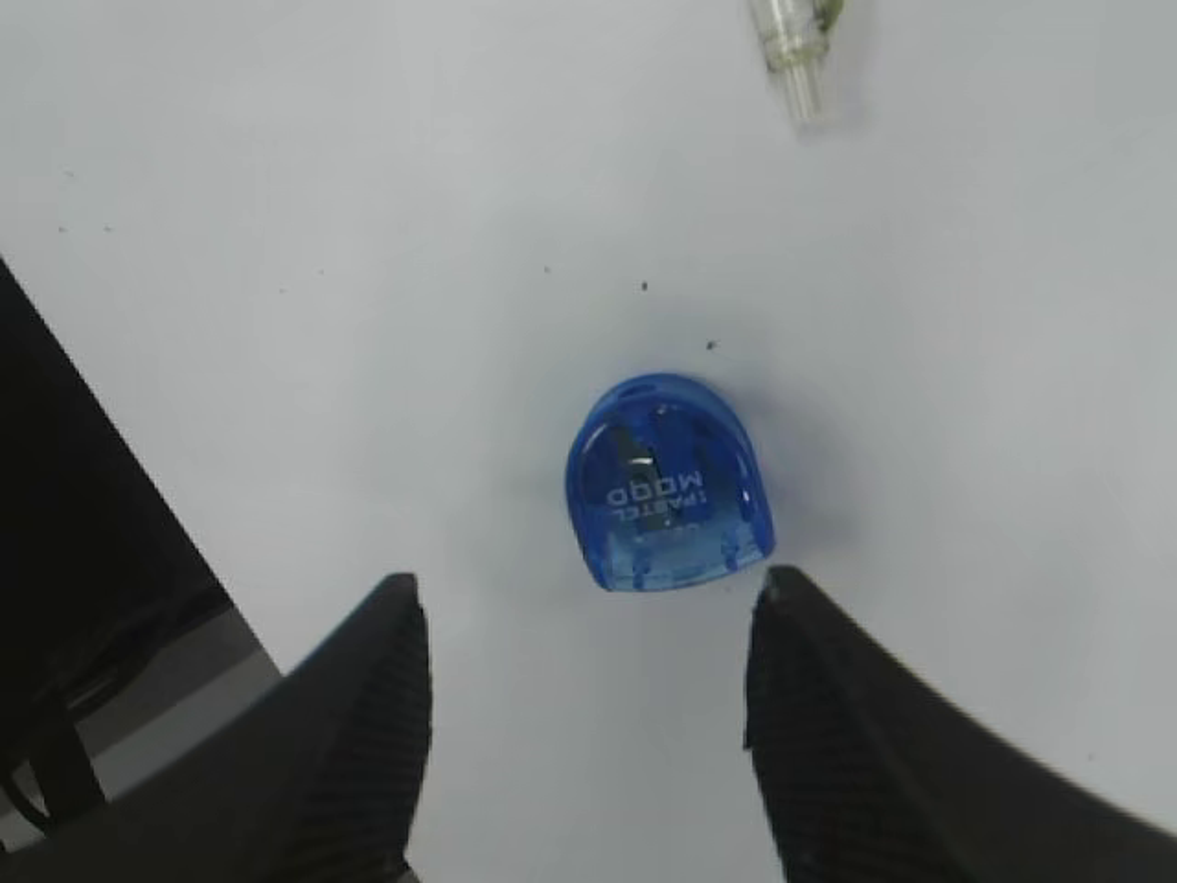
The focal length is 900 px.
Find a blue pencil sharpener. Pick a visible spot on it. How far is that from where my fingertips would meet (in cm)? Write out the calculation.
Where the fingertips would meet: at (583, 595), depth ≈ 12.1 cm
Blue pencil sharpener: at (668, 506), depth ≈ 16.7 cm
Forward = object depth - fingertip depth = 16.7 - 12.1 = 4.6 cm
Right of the fingertips ≈ 1.5 cm
Down from the fingertips ≈ -0.7 cm
Distance = √(forward² + right² + down²) = √(4.6² + 1.5² + (-0.7)²) = 4.9 cm
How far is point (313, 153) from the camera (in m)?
0.18
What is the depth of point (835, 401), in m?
0.18
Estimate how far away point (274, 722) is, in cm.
8.2
